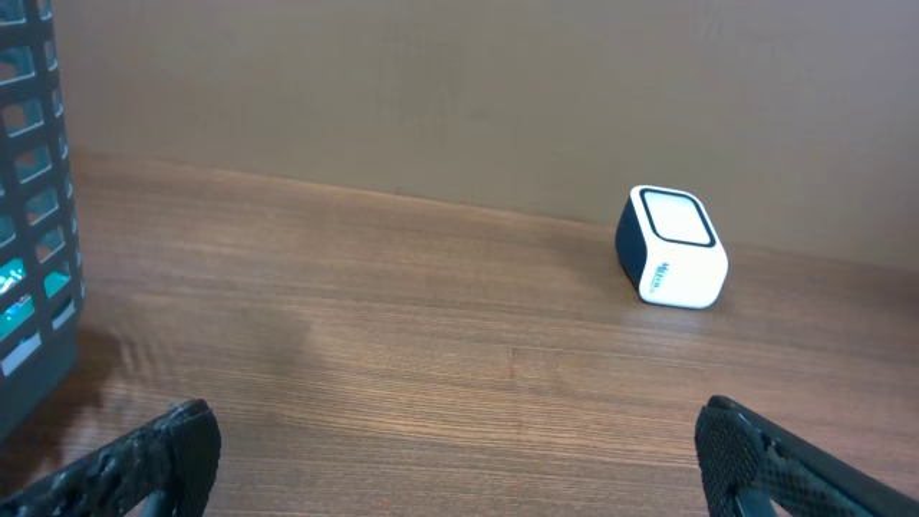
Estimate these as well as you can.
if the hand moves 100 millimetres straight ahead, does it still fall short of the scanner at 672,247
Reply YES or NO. YES
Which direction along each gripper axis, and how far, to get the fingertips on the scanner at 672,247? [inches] 8.3 inches to the right, 4.8 inches down, 13.9 inches forward
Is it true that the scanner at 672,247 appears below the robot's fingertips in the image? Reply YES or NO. NO
